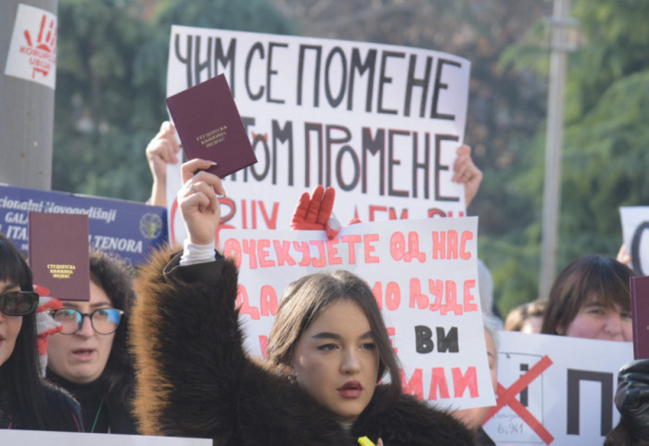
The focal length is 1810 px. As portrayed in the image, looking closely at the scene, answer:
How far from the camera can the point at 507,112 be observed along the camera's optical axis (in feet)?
127

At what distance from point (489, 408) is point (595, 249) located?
804 inches

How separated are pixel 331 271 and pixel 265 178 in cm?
195

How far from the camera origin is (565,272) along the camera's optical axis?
765 cm

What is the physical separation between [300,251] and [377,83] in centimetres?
179

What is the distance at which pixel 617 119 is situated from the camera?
2734 cm

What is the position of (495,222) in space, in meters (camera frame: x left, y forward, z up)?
(-3.36, 35.58, 0.02)

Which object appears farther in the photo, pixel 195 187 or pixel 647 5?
pixel 647 5

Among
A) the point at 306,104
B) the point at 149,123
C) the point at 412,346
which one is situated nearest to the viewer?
the point at 412,346

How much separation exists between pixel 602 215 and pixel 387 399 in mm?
22059

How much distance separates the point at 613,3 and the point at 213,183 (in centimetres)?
2468

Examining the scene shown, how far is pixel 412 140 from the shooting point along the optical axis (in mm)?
8013

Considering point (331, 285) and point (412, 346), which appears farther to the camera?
point (412, 346)

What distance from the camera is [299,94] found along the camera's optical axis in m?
8.06

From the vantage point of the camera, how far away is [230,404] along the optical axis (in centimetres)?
466

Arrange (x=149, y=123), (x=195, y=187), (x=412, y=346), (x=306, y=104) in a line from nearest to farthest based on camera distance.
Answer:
(x=195, y=187)
(x=412, y=346)
(x=306, y=104)
(x=149, y=123)

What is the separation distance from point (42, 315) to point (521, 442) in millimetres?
2347

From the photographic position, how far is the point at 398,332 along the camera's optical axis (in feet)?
22.1

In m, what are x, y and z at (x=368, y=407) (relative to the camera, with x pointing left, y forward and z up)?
(-0.13, 5.29, -0.54)

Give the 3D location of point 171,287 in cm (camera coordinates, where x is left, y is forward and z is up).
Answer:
(39, 466, -17)

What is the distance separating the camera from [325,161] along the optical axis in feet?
25.9

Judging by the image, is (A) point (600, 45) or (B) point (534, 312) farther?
(A) point (600, 45)

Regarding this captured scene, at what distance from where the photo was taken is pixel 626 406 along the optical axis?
5889mm
